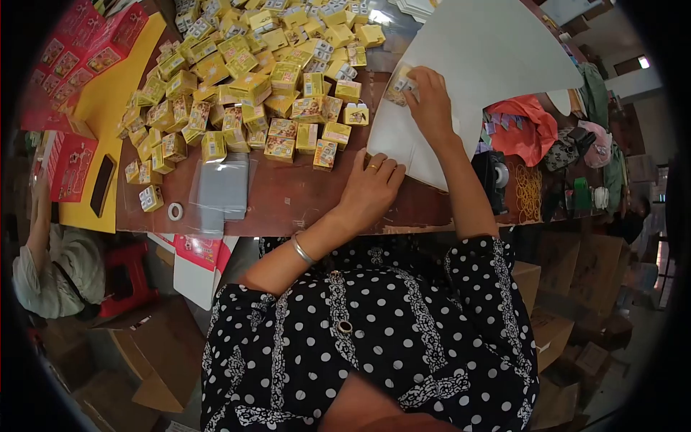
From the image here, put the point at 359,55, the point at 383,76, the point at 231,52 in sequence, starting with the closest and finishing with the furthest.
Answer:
the point at 231,52
the point at 359,55
the point at 383,76

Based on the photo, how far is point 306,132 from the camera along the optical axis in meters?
0.362

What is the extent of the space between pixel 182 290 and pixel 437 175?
111.1 centimetres

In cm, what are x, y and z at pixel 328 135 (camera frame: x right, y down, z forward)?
(-2.7, -12.5, 37.1)

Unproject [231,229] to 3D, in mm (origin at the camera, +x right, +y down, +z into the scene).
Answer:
(-216, 42, 388)

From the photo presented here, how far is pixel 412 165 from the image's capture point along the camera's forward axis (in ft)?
1.419

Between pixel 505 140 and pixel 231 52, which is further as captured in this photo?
pixel 505 140

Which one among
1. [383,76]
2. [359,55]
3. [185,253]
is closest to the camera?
[359,55]

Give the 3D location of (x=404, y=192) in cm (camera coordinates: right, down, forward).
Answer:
(12.3, -3.2, 44.1)

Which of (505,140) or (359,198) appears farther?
(505,140)

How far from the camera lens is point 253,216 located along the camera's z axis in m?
0.396

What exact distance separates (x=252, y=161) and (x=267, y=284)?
0.753 ft

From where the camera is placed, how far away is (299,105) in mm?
331

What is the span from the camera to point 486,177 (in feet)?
1.400

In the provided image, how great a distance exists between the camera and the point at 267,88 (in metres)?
0.295

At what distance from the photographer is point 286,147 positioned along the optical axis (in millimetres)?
363

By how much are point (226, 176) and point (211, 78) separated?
0.192 metres

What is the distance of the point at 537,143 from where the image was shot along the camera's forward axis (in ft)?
1.507

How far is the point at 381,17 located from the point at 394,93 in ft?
0.731

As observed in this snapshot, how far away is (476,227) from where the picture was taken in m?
0.328

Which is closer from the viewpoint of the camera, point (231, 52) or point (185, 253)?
point (231, 52)

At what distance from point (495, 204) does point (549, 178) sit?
0.386m

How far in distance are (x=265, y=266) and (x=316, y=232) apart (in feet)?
0.325
